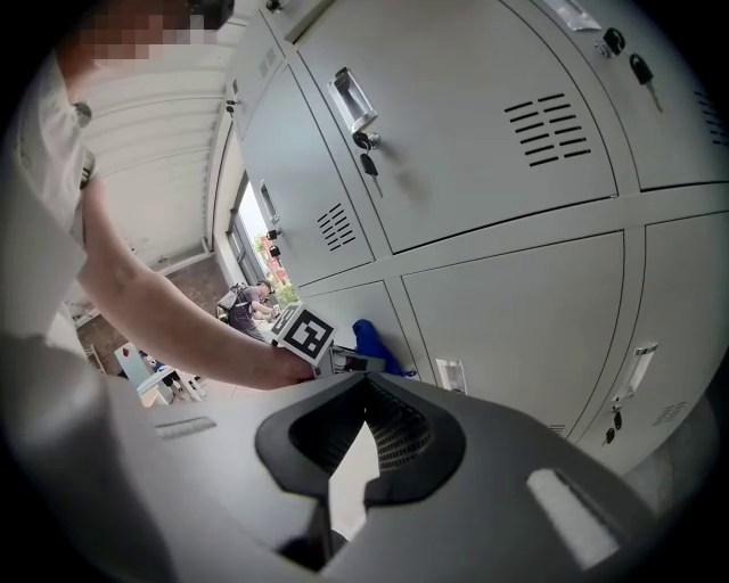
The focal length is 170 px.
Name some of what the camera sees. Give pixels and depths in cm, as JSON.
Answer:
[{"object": "cloth", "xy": [373, 344], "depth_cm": 30.0}]

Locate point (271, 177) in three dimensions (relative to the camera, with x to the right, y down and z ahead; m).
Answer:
(-0.206, -0.246, 0.304)

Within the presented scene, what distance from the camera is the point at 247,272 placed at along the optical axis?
3.146 meters

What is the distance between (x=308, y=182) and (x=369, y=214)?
135mm

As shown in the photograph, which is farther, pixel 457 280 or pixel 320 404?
pixel 457 280

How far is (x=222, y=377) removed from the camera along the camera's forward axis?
17.7 cm

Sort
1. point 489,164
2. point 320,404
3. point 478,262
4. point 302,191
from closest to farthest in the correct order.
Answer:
point 320,404, point 489,164, point 478,262, point 302,191

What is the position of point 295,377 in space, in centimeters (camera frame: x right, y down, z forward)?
(-10.0, 12.2, 21.6)

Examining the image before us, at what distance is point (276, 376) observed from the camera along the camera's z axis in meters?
0.205

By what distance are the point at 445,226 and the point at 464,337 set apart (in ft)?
0.479

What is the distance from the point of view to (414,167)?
6.24 inches

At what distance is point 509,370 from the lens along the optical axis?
0.183m

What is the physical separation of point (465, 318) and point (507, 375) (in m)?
0.112

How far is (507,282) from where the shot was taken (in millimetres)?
151

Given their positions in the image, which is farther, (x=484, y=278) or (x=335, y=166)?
(x=335, y=166)

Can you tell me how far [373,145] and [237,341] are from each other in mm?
300

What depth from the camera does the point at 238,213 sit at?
96.67 inches

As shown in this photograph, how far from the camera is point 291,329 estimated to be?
21.3 centimetres
